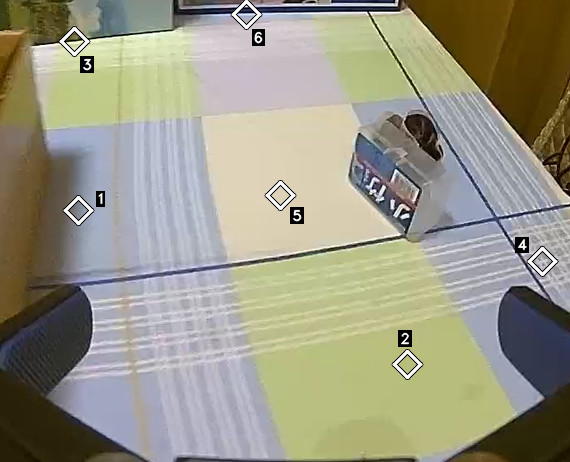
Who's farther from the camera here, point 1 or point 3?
point 3
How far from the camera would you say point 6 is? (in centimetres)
69.2
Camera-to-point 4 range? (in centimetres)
46.2
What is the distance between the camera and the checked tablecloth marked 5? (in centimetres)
49.2
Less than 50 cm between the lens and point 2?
yes
